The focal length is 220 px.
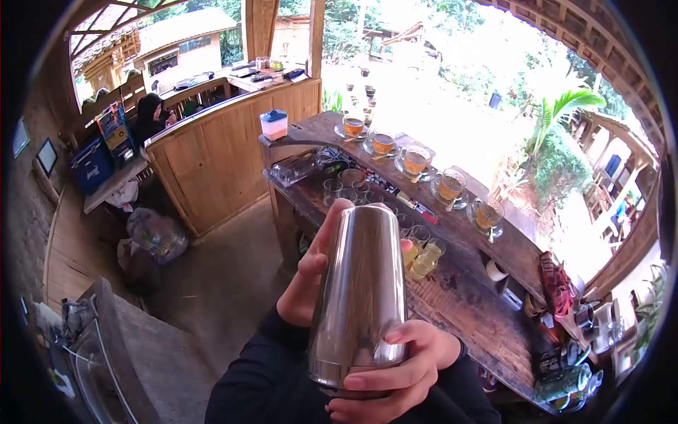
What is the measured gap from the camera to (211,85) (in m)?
1.68

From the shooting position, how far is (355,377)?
0.10m

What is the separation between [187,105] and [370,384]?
8.743 ft

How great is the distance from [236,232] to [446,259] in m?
1.40

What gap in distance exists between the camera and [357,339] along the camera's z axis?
139 mm

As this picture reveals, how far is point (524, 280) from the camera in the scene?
1.487 feet

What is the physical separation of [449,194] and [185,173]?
4.512ft

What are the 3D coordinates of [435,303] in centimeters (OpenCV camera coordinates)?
(26.4, 26.8, 54.2)

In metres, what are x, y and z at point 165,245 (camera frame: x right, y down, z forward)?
(-1.265, 0.254, 1.167)

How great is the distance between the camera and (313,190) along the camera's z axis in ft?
2.50

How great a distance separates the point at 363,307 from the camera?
15.3 cm

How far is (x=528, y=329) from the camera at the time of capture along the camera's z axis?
477 mm

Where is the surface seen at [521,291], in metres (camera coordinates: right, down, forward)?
(0.641, 0.292, 0.544)

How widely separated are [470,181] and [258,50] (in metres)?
2.51

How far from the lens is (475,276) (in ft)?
2.02

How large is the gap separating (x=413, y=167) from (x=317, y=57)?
1.29 metres

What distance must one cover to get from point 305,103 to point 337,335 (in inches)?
67.08

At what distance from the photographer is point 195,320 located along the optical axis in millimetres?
1088
